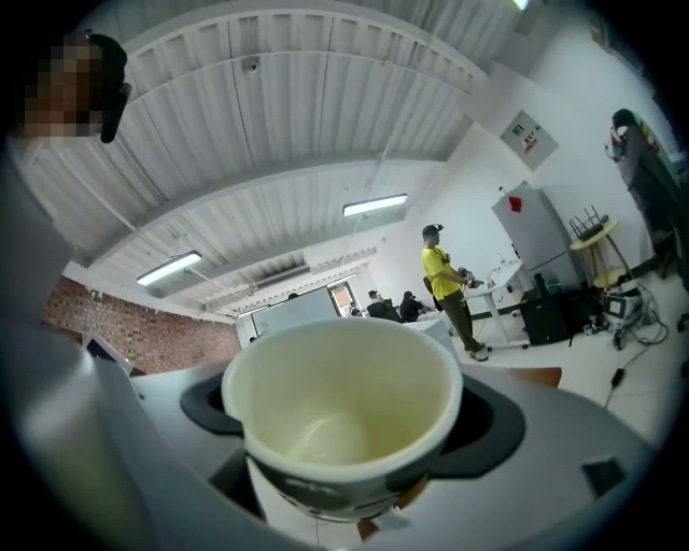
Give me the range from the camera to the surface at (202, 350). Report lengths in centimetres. I'd estimate 303.8cm.
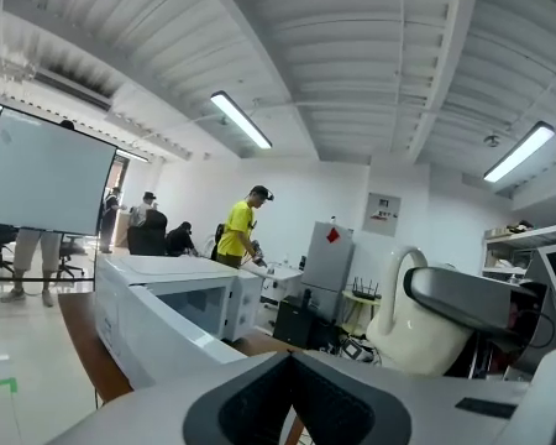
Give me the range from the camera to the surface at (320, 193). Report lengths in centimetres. I'd estimate 315.9cm.
